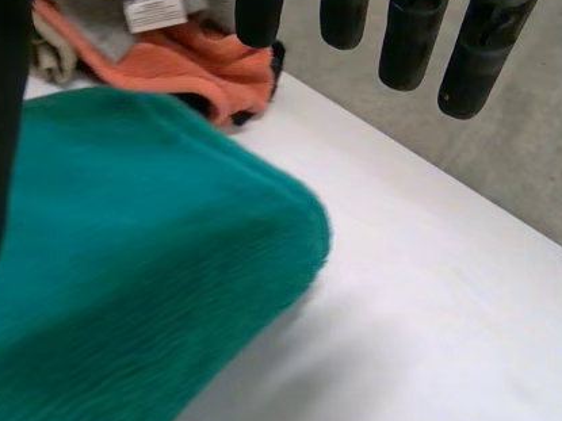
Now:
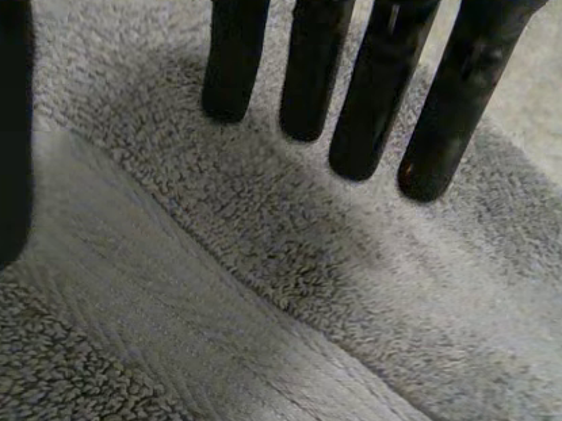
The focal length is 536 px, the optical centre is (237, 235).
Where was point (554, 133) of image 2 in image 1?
out of view
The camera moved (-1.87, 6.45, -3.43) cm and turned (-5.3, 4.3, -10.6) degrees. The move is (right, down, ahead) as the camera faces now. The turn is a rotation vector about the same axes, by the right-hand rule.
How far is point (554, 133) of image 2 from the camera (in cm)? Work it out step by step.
Match in image 1: out of view, so can't triangulate
Depth ≈ 61.0 cm
